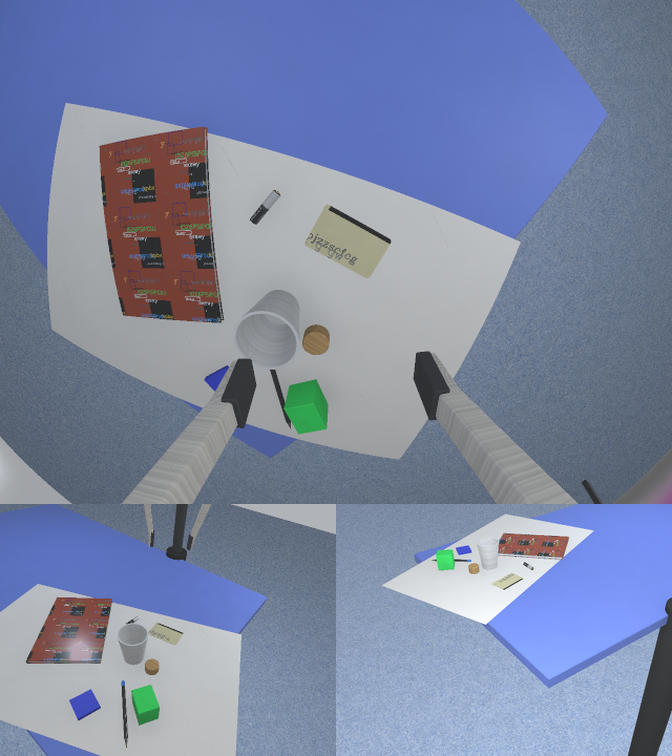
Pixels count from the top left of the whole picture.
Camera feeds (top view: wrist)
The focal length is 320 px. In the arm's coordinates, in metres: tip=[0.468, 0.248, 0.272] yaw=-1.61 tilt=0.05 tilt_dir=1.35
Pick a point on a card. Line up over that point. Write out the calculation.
Card: pixel (347, 242)
Going straight down, the gripper lands at: (339, 241)
Error right in the image ~ 0.009 m
Error up in the image ~ -0.002 m
Image right, in the arm's axes = (cos(yaw), sin(yaw)) = (cos(-1.61), sin(-1.61)) = (-0.039, -0.999)
Image up, in the arm's axes = (-sin(yaw), cos(yaw)) = (0.999, -0.039)
Move = error right * image right + error up * image up = 0.009 * (-0.039, -0.999) + (-0.002) * (0.999, -0.039) = (-0.002, -0.009) m
Target = tip + move = (0.468, 0.248) + (-0.002, -0.009) = (0.466, 0.239) m
Distance to move = sqrt((-0.002)**2 + (-0.009)**2) = 0.009 m
Lined up before moving (within 0.02 m)? 0.009 < 0.02, so yes
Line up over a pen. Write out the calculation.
Pen: pixel (279, 395)
Going straight down, the gripper lands at: (339, 241)
Error right in the image ~ -0.090 m
Error up in the image ~ -0.218 m
Image right, in the arm's axes = (cos(yaw), sin(yaw)) = (cos(-1.61), sin(-1.61)) = (-0.039, -0.999)
Image up, in the arm's axes = (-sin(yaw), cos(yaw)) = (0.999, -0.039)
Move = error right * image right + error up * image up = -0.090 * (-0.039, -0.999) + (-0.218) * (0.999, -0.039) = (-0.214, 0.098) m
Target = tip + move = (0.468, 0.248) + (-0.214, 0.098) = (0.254, 0.346) m
Distance to move = sqrt((-0.214)**2 + 0.098**2) = 0.235 m
Lined up before moving (within 0.02 m)? 0.235 >= 0.02, so no
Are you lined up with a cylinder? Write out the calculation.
Cylinder: pixel (316, 339)
Going straight down, the gripper lands at: (339, 241)
Error right in the image ~ -0.031 m
Error up in the image ~ -0.115 m
Image right, in the arm's axes = (cos(yaw), sin(yaw)) = (cos(-1.61), sin(-1.61)) = (-0.039, -0.999)
Image up, in the arm's axes = (-sin(yaw), cos(yaw)) = (0.999, -0.039)
Move = error right * image right + error up * image up = -0.031 * (-0.039, -0.999) + (-0.115) * (0.999, -0.039) = (-0.114, 0.035) m
Target = tip + move = (0.468, 0.248) + (-0.114, 0.035) = (0.354, 0.283) m
Distance to move = sqrt((-0.114)**2 + 0.035**2) = 0.119 m
Lined up (within 0.02 m)? 0.119 >= 0.02, so no
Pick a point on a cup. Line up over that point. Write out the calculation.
Cup: pixel (270, 331)
Going straight down, the gripper lands at: (339, 241)
Error right in the image ~ -0.086 m
Error up in the image ~ -0.104 m
Image right, in the arm's axes = (cos(yaw), sin(yaw)) = (cos(-1.61), sin(-1.61)) = (-0.039, -0.999)
Image up, in the arm's axes = (-sin(yaw), cos(yaw)) = (0.999, -0.039)
Move = error right * image right + error up * image up = -0.086 * (-0.039, -0.999) + (-0.104) * (0.999, -0.039) = (-0.101, 0.090) m
Target = tip + move = (0.468, 0.248) + (-0.101, 0.090) = (0.367, 0.338) m
Distance to move = sqrt((-0.101)**2 + 0.090**2) = 0.135 m
Lined up before moving (within 0.02 m)? 0.135 >= 0.02, so no
